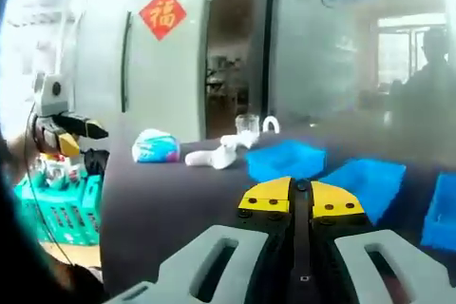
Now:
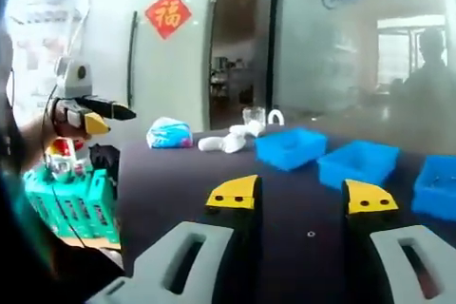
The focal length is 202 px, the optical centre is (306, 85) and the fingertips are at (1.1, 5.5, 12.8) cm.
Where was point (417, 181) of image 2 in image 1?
[429, 211]
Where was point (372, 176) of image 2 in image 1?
[376, 198]
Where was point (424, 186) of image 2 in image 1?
[437, 219]
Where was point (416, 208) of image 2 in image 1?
[427, 240]
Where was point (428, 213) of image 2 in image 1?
[441, 245]
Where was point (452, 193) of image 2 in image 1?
out of view
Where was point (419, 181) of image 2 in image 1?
[431, 211]
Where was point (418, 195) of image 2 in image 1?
[429, 225]
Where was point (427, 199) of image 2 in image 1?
[440, 232]
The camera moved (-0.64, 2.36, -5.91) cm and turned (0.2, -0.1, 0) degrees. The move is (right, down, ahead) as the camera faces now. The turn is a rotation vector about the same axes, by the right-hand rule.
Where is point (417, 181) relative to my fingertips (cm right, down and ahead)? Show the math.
Same point in image 1: (429, 211)
Lens distortion: too large to triangulate
Depth ≈ 25.6 cm
Right of the camera ≈ 17.5 cm
Down from the camera ≈ 15.2 cm
From the fingertips = (right, down, depth) - fingertips = (17.5, 15.2, 25.6) - (1.1, 5.5, 12.8) = (16.4, 9.7, 12.8) cm
Between the fingers? no
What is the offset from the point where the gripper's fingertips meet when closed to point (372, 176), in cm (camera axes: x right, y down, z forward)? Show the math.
Same point in image 1: (376, 198)
Lens distortion: too large to triangulate
Depth ≈ 30.5 cm
Right of the camera ≈ 11.3 cm
Down from the camera ≈ 15.4 cm
From the fingertips = (right, down, depth) - fingertips = (11.3, 15.4, 30.5) - (1.1, 5.5, 12.8) = (10.2, 9.9, 17.7) cm
Between the fingers? no
